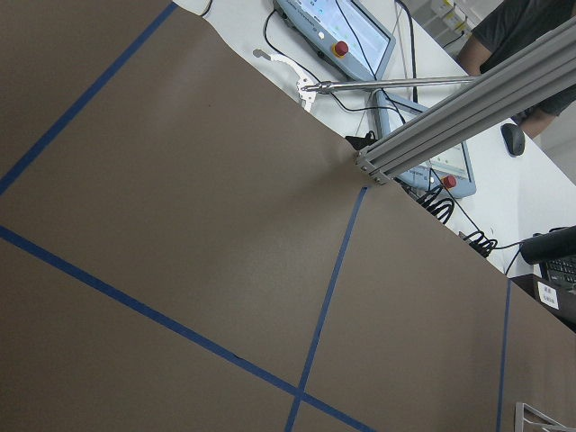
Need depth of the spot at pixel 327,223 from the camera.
Somewhere near 63.0 centimeters.
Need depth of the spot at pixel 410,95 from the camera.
Somewhere near 104.3 centimeters.
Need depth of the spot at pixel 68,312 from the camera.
Somewhere near 41.0 centimeters.
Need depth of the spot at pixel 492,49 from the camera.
Somewhere near 139.5 centimeters.
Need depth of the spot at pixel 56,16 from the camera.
Somewhere near 49.8 centimeters.
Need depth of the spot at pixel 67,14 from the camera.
Somewhere near 50.7 centimeters.
